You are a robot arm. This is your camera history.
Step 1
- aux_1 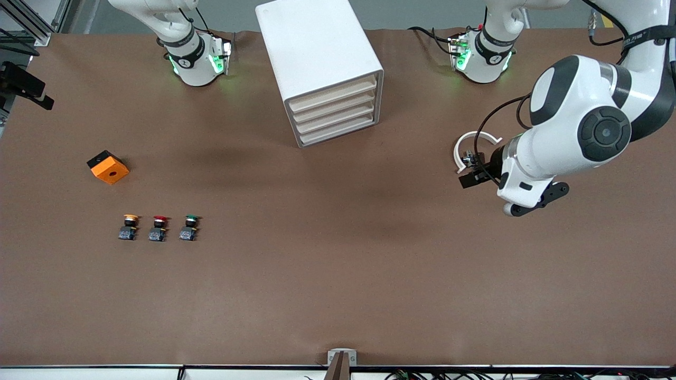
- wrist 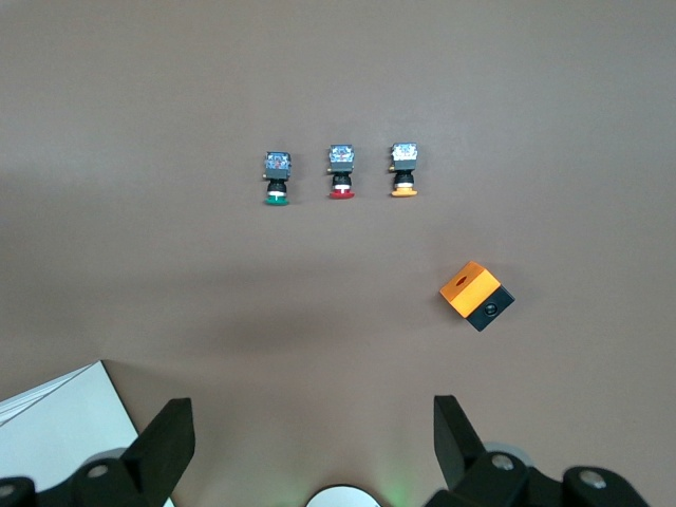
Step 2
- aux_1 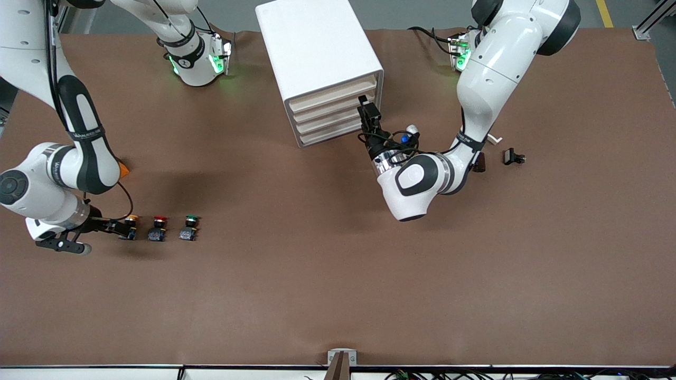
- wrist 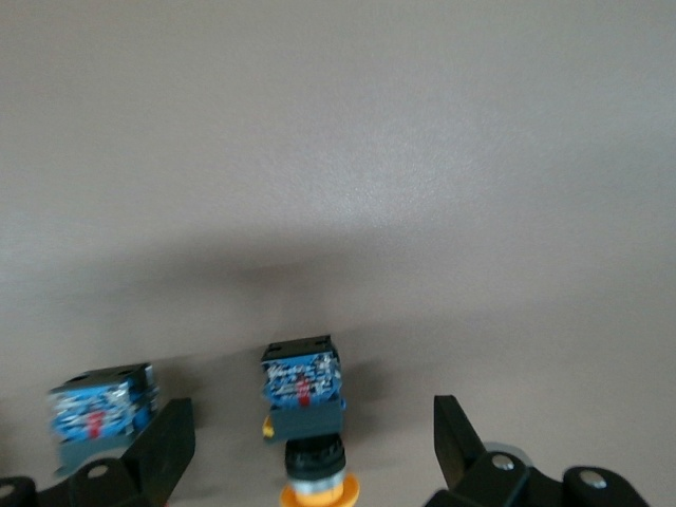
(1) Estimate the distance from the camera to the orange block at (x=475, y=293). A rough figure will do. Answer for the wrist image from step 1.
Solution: Somewhere near 591 millimeters.
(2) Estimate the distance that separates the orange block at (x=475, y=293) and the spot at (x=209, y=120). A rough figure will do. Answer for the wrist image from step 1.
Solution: Looks like 483 millimeters.
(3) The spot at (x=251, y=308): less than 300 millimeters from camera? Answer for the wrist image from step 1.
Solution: No.
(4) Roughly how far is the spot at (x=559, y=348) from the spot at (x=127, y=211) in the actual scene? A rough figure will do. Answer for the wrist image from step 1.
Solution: 749 millimeters or so.
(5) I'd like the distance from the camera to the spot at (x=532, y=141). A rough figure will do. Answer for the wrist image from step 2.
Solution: About 206 millimeters.
